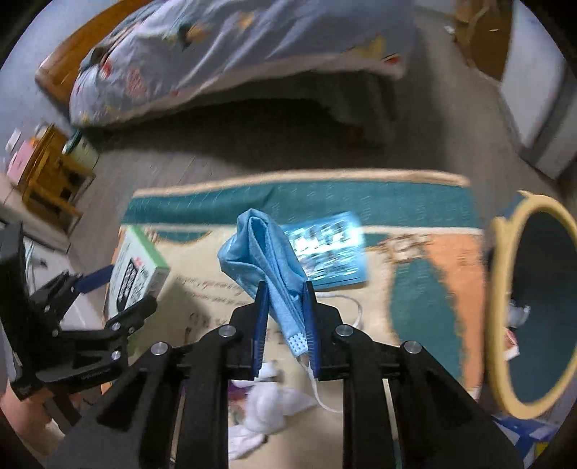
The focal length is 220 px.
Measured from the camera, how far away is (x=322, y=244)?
0.662ft

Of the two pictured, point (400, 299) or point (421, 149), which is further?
point (421, 149)

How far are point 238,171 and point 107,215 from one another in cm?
67.9

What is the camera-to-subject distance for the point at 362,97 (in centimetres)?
34.6

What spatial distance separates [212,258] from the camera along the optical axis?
0.24 meters

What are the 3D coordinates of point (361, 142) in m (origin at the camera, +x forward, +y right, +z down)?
(0.517, 0.197, -0.245)

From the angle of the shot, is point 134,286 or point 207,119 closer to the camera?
point 134,286

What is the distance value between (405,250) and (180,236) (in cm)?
26.1

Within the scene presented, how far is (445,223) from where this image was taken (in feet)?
0.59

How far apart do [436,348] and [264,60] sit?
1.523ft

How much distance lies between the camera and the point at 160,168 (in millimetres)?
714

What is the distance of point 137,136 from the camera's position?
2.999ft

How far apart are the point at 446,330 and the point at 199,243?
0.919 feet

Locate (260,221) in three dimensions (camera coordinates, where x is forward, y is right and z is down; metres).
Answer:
(0.115, -0.013, -0.008)

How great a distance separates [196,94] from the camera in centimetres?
44.2

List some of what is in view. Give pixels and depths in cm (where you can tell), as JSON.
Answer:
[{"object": "wooden stool", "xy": [51, 180]}, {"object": "blister pack", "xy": [332, 249], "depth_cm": 19.7}, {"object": "face mask", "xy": [260, 249], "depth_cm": 11.2}, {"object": "rug", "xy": [433, 281], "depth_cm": 16.7}, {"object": "medicine box", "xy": [139, 267], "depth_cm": 16.2}, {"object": "bin", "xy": [501, 289]}]

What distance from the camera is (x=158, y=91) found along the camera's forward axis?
0.49 metres

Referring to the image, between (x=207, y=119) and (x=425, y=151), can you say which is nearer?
(x=425, y=151)
